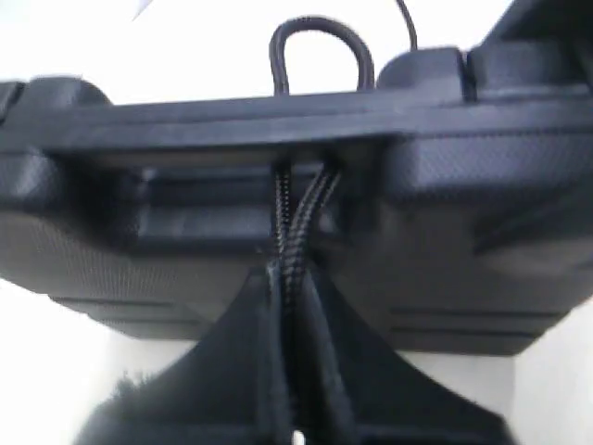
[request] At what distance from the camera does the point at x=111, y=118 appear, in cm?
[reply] around 13.0 cm
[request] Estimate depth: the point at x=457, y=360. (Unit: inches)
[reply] around 11.9 in
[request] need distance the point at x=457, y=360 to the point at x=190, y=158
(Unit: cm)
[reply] around 25.0 cm
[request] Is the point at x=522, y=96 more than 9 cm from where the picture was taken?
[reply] yes
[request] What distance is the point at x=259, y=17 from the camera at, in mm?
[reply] around 543 mm
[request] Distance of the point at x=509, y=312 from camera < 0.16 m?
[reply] no
